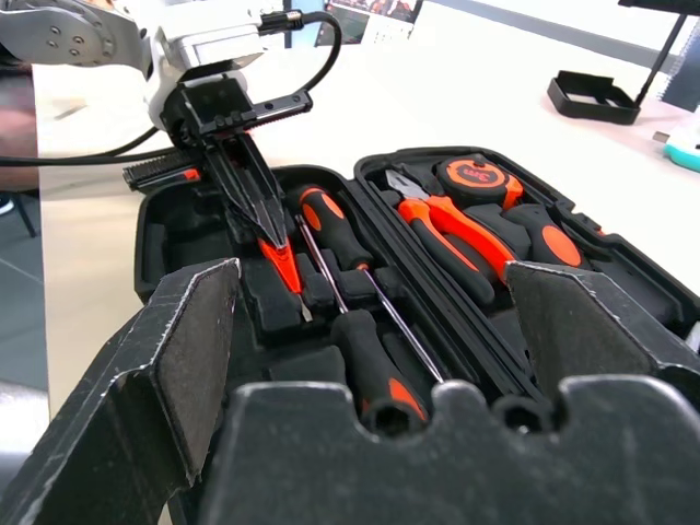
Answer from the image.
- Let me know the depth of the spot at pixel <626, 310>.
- It's 65 millimetres away.
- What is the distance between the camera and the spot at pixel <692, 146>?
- About 430 millimetres from the camera.
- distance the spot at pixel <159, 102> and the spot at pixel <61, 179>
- Roughly 149 millimetres.
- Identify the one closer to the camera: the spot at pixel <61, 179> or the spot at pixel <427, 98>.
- The spot at pixel <61, 179>, by the look of it.
